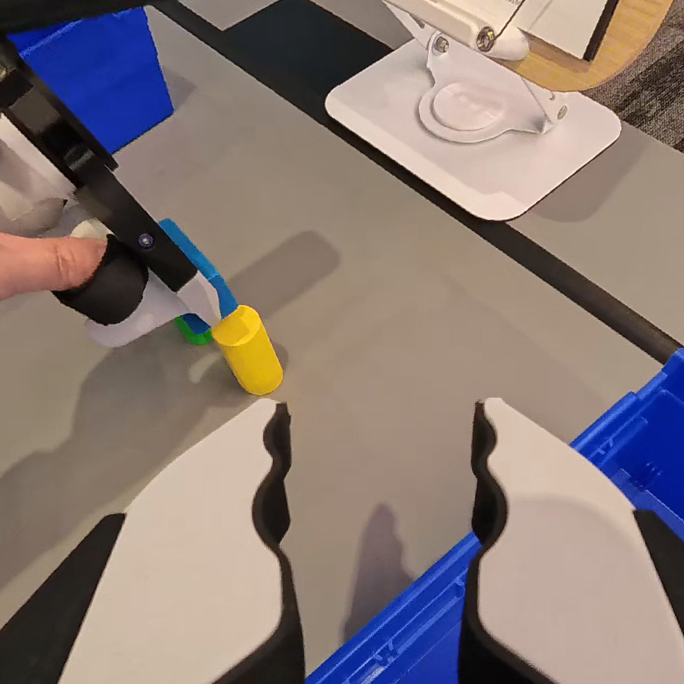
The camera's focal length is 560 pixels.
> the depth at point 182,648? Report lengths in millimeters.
66 mm.
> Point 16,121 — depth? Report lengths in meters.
0.211 m.
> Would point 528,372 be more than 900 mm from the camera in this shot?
No.
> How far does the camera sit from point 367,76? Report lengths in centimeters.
57.1 cm.
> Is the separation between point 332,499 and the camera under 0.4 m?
Yes.
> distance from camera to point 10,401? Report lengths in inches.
16.3 in.
